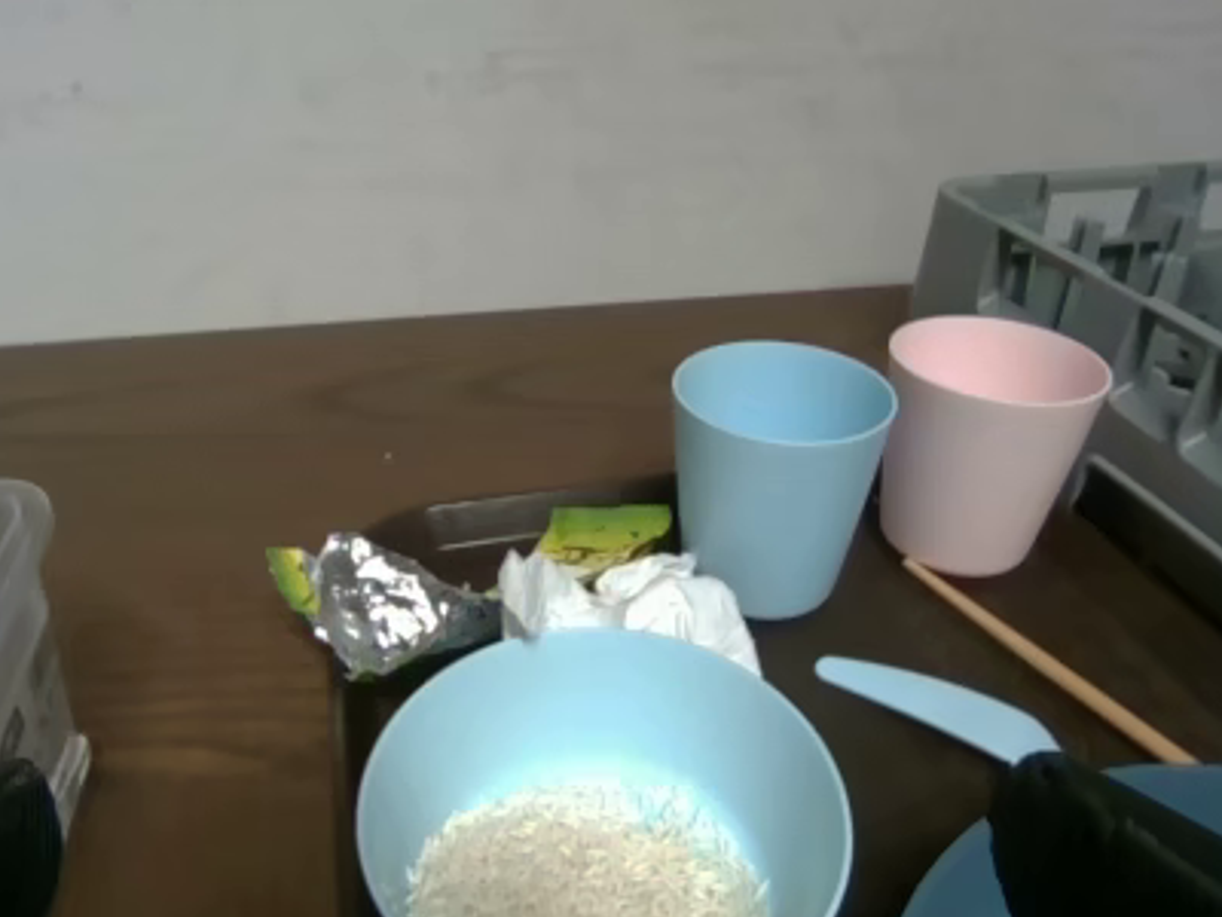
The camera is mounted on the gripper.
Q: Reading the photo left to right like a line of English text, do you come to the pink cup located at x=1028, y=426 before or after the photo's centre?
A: After
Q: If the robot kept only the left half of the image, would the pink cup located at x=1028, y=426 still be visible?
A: No
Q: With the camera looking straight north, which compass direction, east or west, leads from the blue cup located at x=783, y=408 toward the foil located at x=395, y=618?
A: West
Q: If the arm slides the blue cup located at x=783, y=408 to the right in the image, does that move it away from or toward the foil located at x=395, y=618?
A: Away from
